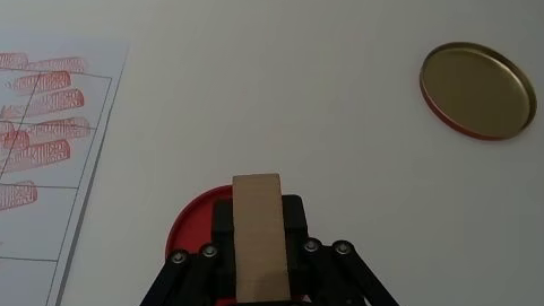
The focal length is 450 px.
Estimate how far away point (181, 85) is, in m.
0.248
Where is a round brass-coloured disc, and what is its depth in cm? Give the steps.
Location: (474, 87)
Endpoints: (423, 64), (532, 119)
Apparent size = √((532 − 423)² + (119 − 64)²) = 122 px
Real size ≈ 6.8 cm
Depth = focal length × real size ÷ apparent size = 450 × 6.8 ÷ 122 = 25.1 cm
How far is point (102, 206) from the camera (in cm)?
20.6
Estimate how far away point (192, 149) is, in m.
0.227
